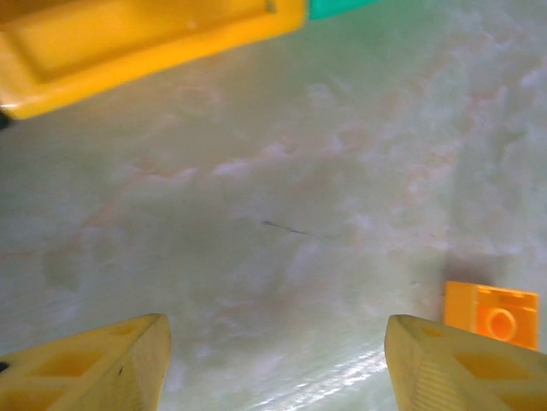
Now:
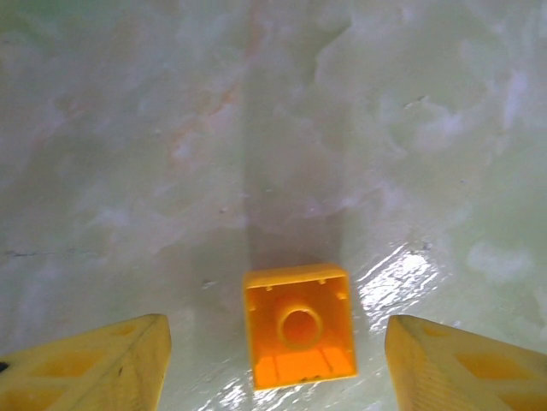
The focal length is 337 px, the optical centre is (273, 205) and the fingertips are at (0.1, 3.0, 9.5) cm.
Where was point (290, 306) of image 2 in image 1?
[496, 307]
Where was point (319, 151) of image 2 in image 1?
[498, 210]
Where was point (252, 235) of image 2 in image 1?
[448, 256]
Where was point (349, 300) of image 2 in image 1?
[537, 312]
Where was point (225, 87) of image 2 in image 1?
[445, 153]
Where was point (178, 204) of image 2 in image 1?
[405, 223]
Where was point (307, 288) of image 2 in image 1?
[509, 297]
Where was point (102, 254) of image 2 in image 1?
[350, 245]
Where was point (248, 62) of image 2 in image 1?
[462, 140]
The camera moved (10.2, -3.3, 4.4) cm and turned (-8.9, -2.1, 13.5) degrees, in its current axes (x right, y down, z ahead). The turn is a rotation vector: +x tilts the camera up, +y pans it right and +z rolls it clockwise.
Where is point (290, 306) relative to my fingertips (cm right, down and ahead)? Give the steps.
Match in image 1: (496, 307)
Lens distortion: small
With the camera's turn undone = (496, 307) rotated by (8.9, 2.1, -13.5) degrees = (521, 199)
Disparity in x = 521 - 290 = 231 px
Pixels from centre = 521 - 273 = 248 px
Depth = (focal length * move right - pixels from centre * move ahead) / disparity = (337 * 10.2 - 248 * 4.4) / 231 = (3437.4 - 1091.2) / 231 = 2346.2 / 231 = 10.2 cm
Right of the camera = (x - centre x) * depth / focal length = (290 - 273) * 10.2 / 337 = 0.5 cm
Down from the camera = (y - centre y) * depth / focal length = (306 - 205) * 10.2 / 337 = 3.1 cm
From the fingertips = (right, down, depth) - fingertips = (0.5, 3.1, 10.2) - (0.1, 3.0, 9.5) = (0.4, 0.1, 0.7) cm
Between the fingers? maybe
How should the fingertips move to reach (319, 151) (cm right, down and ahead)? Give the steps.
Match in image 1: (498, 210)
Lens distortion: small
With the camera's turn undone = (498, 210) rotated by (8.9, 2.1, -13.5) degrees = (510, 100)
Disparity in x = 510 - 319 = 191 px
Pixels from centre = 510 - 273 = 237 px
Depth = (focal length * move right - pixels from centre * move ahead) / disparity = (337 * 10.2 - 237 * 4.4) / 191 = (3437.4 - 1042.8) / 191 = 2394.6 / 191 = 12.5 cm
Right of the camera = (x - centre x) * depth / focal length = (319 - 273) * 12.5 / 337 = 1.7 cm
Down from the camera = (y - centre y) * depth / focal length = (151 - 205) * 12.5 / 337 = -2.0 cm
From the fingertips = (right, down, depth) - fingertips = (1.7, -2.0, 12.5) - (0.1, 3.0, 9.5) = (1.6, -5.0, 3.0) cm
Between the fingers? no
